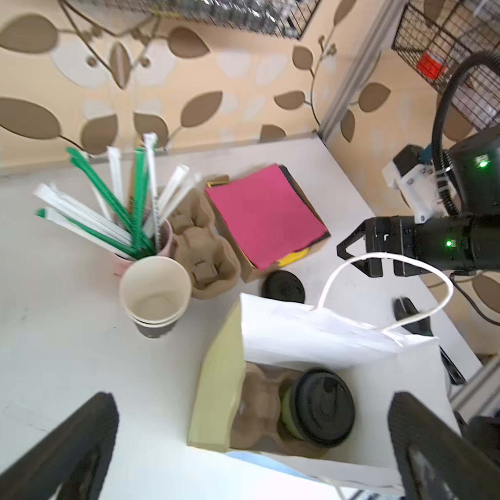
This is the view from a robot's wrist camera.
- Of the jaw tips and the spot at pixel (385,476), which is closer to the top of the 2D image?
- The jaw tips are nearer the top of the 2D image than the spot at pixel (385,476).
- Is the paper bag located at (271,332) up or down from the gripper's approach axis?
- It's down.
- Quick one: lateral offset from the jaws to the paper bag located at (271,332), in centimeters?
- My estimate is 2.1 cm to the right.
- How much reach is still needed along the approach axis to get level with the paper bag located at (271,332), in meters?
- The paper bag located at (271,332): 0.182 m.
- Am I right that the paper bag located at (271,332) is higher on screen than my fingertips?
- Yes.
